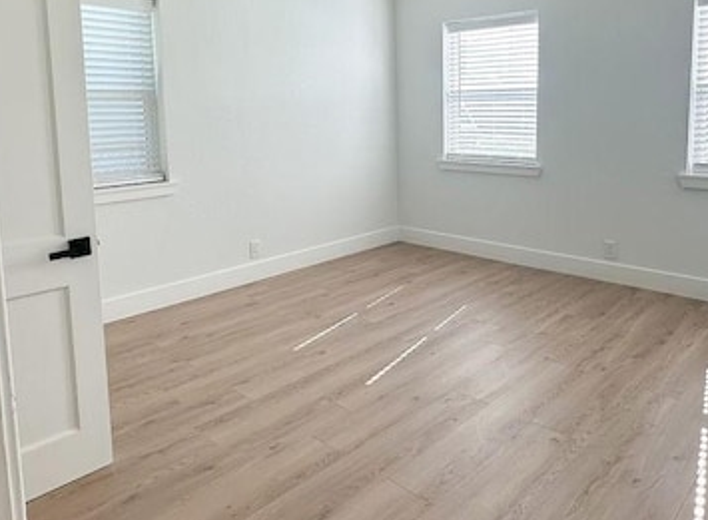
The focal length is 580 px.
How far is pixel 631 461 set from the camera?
216 centimetres

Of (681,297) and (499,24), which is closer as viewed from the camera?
(681,297)

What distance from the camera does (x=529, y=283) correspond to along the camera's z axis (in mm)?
4289

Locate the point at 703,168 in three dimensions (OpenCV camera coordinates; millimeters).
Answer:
(2356, -609, 3498)

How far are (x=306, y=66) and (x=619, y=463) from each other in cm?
383

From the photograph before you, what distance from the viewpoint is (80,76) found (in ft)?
7.34

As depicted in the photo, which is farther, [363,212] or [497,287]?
[363,212]

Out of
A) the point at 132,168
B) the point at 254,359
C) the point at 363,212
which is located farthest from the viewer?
the point at 363,212

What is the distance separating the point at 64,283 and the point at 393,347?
1676 mm

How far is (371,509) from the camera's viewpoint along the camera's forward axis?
210 cm

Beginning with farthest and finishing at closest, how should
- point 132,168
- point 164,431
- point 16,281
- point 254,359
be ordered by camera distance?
point 132,168 > point 254,359 > point 164,431 > point 16,281

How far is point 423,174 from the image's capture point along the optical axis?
5.46m

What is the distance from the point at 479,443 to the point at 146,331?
2.33m

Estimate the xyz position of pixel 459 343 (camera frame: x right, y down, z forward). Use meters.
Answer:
(0.62, 0.47, 3.34)

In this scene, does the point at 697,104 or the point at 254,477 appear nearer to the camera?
the point at 254,477

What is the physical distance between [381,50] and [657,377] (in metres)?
3.86

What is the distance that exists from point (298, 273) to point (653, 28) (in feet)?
10.8

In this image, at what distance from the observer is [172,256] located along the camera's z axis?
14.3 ft

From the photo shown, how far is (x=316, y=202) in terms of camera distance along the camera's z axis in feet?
16.8

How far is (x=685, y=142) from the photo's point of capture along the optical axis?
3.51 m

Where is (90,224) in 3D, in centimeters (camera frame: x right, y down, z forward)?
(-95, -15, 236)

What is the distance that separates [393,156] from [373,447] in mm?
3690

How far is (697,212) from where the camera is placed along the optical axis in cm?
355
